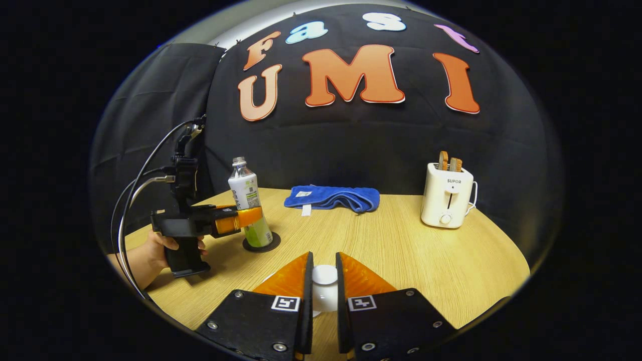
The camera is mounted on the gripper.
**Is point (258, 80) more remote from the camera than the cream toaster? Answer yes or no. It may not be in the frame, in which case answer "NOT_FOUND".**
Yes

**Give a pixel on the coaster, and its distance along the optical axis in m. It may not be in the frame, in which case answer "NOT_FOUND".**
(261, 246), 0.324 m

**So which is further, point (310, 241) or point (344, 167)?**
Point (344, 167)

**Find the folded blue cloth. Give the pixel, then the depth in m. It may not be in the frame, in which case answer "NOT_FOUND".**
(331, 196), 0.547 m

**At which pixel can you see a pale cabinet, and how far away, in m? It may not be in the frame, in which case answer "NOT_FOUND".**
NOT_FOUND

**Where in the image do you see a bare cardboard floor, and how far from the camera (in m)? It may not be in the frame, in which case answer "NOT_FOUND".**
NOT_FOUND

